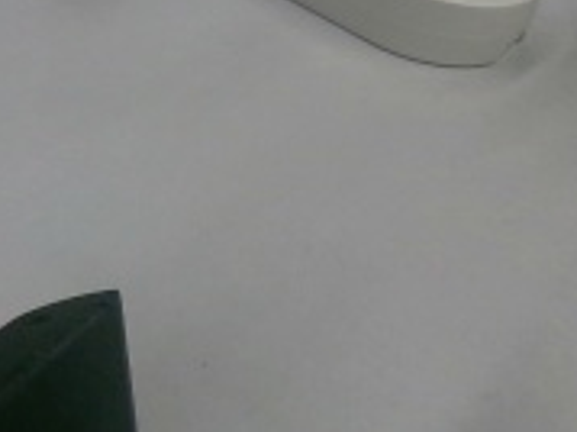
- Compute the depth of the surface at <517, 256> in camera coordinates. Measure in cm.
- 23.1 cm
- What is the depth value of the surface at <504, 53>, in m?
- 0.313 m
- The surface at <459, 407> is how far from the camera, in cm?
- 18.9 cm
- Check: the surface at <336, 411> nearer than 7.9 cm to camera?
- no
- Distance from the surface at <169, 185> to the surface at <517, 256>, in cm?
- 11.8 cm
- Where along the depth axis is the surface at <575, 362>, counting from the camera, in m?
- 0.202 m
